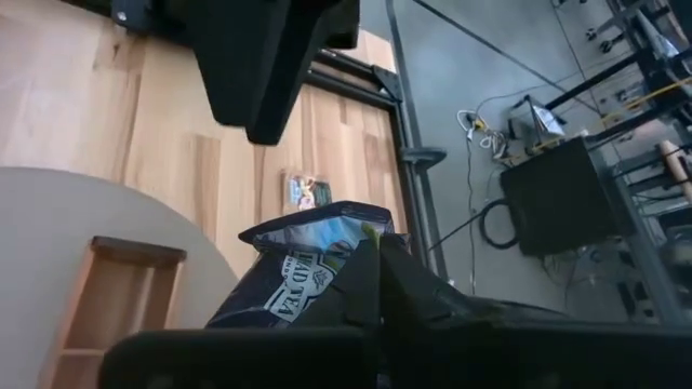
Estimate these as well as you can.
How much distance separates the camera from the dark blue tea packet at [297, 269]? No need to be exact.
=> ~10 cm.
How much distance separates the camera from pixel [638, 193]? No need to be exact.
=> ~239 cm.
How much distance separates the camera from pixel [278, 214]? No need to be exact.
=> ~44 cm.
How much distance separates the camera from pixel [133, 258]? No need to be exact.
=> ~30 cm.
